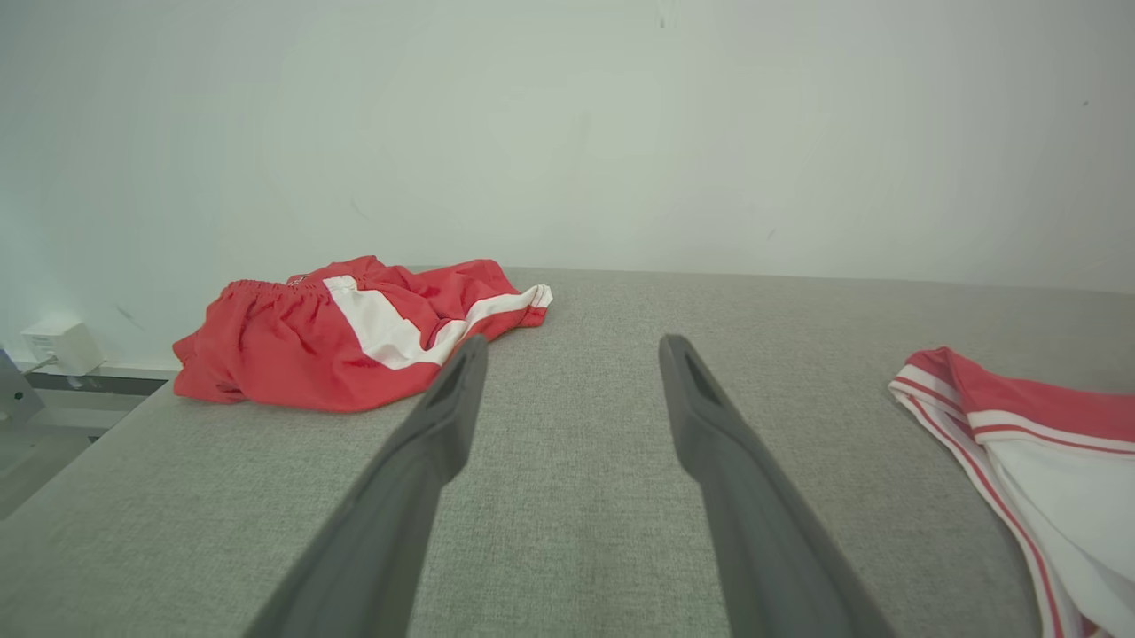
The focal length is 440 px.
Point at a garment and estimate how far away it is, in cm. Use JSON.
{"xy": [337, 339], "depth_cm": 30.3}
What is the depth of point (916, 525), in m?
0.20
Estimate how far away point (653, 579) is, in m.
0.18
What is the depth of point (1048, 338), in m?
0.35
